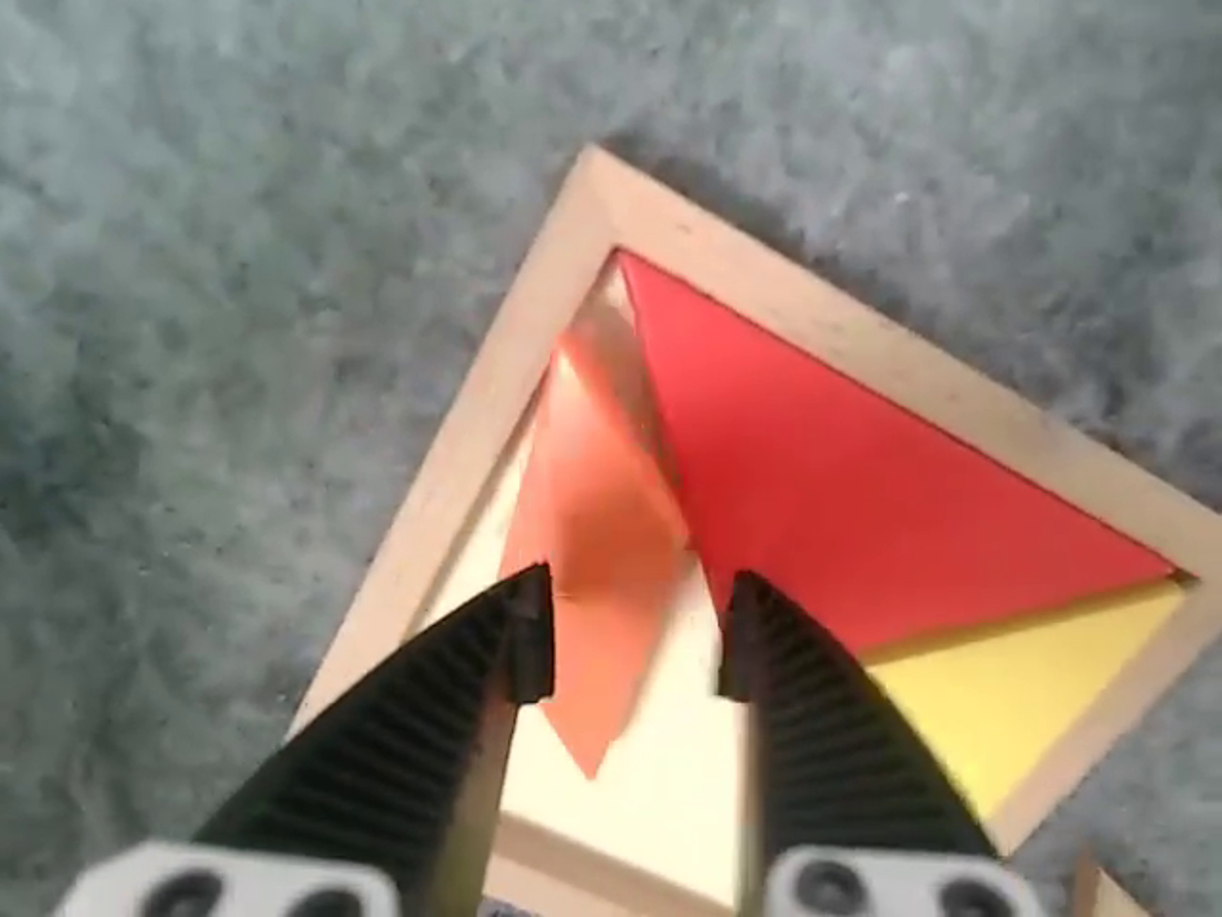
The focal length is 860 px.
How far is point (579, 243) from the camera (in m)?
0.115
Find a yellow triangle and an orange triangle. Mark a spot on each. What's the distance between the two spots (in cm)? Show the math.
Yellow triangle: pixel (990, 698), depth: about 13.9 cm
Orange triangle: pixel (596, 514), depth: about 12.8 cm
Gap across the image: about 7.0 cm
Depth gap = 13.9 - 12.8 = 1.1 cm
Distance = sqrt(gap across the image^2 + depth gap^2) = sqrt(7.0^2 + 1.1^2) = 7.1 cm
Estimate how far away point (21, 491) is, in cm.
14.0
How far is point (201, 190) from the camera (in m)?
0.123
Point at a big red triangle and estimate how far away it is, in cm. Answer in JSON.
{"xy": [902, 535], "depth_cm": 12.8}
